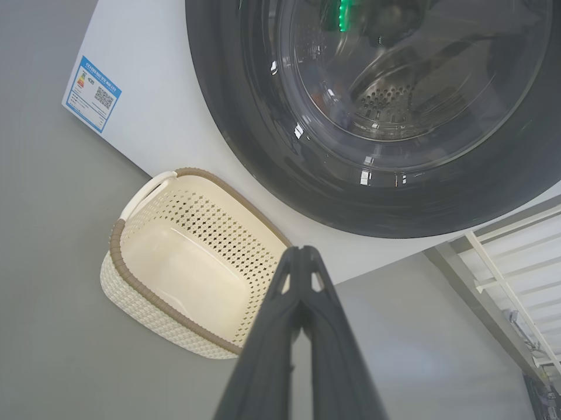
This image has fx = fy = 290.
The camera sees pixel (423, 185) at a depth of 35.5 centimetres.
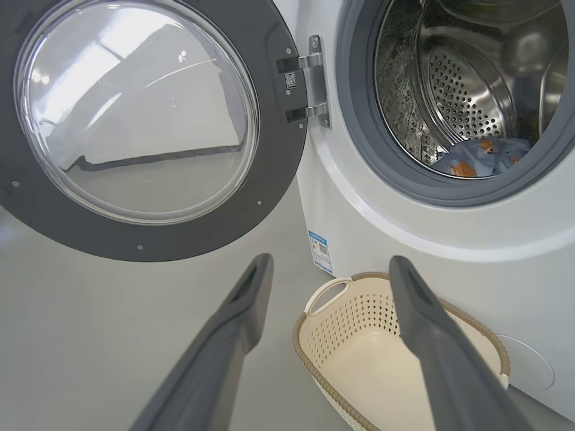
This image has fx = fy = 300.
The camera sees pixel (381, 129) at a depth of 46.8 centimetres.
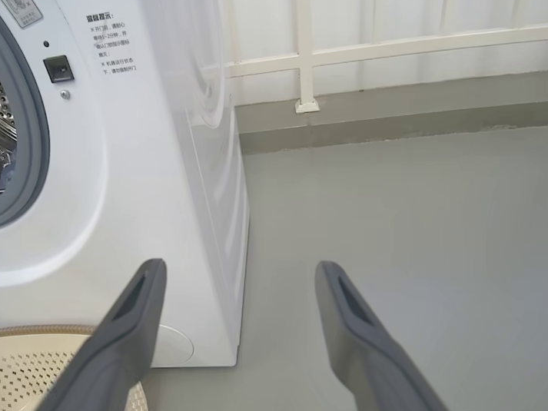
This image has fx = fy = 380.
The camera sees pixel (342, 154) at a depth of 108.1 centimetres.
